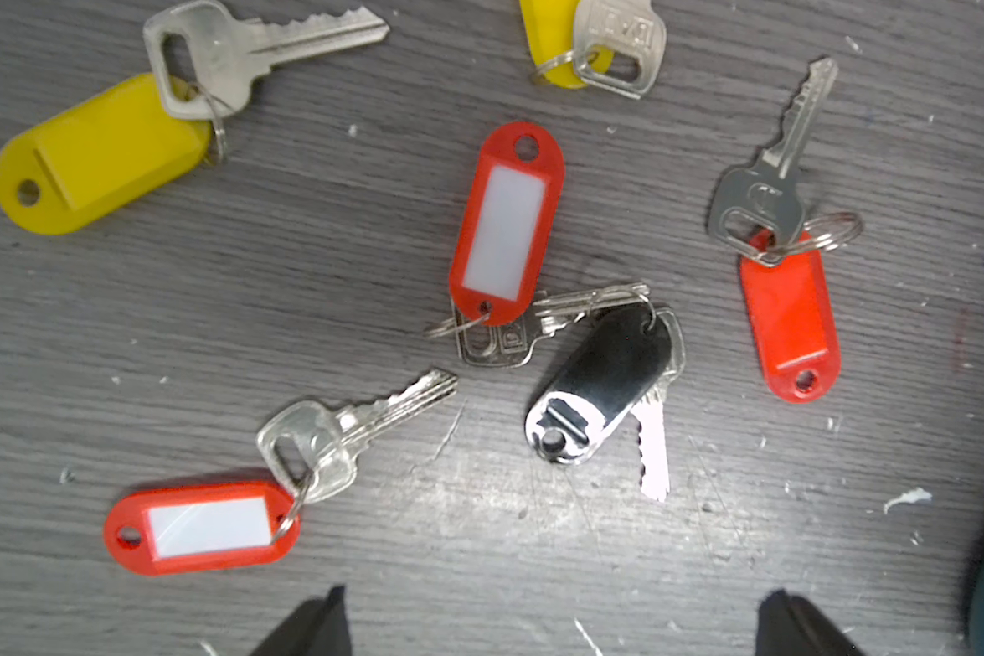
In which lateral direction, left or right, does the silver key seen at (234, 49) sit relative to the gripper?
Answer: Left
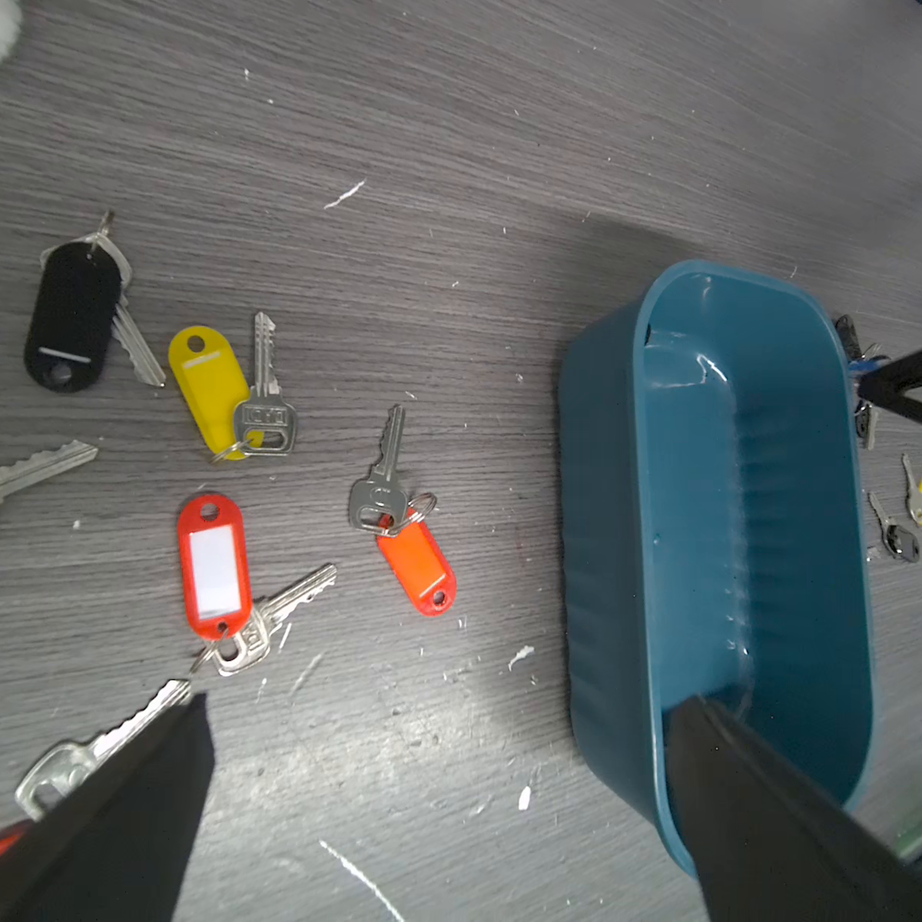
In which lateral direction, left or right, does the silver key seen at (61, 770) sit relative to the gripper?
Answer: Left
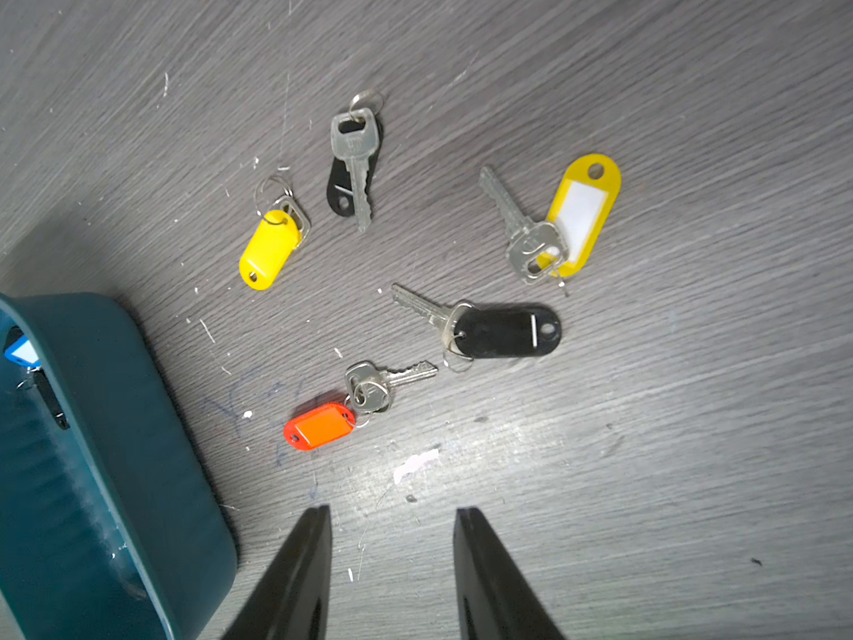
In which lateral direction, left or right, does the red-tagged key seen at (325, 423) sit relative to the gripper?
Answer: Left
